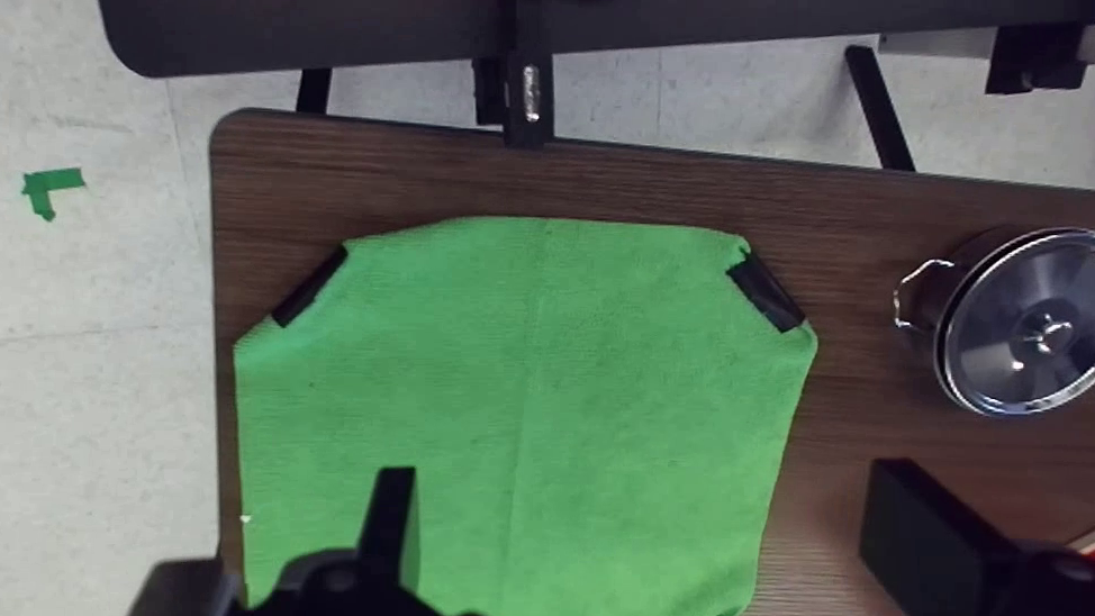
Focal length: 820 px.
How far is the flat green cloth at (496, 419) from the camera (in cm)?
45.7
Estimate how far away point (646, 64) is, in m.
1.090
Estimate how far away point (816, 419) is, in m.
0.463
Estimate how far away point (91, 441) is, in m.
1.270
